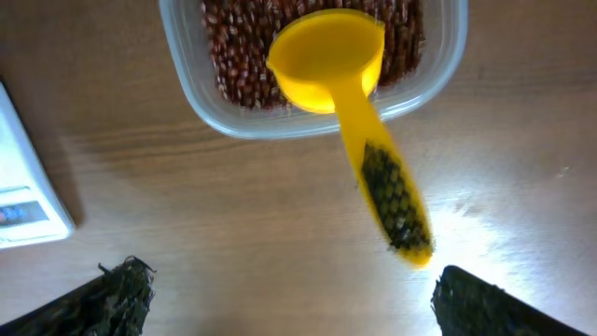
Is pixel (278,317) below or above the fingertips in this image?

below

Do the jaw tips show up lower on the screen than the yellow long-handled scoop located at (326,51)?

yes

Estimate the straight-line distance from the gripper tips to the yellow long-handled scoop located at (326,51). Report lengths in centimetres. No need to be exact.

13 centimetres

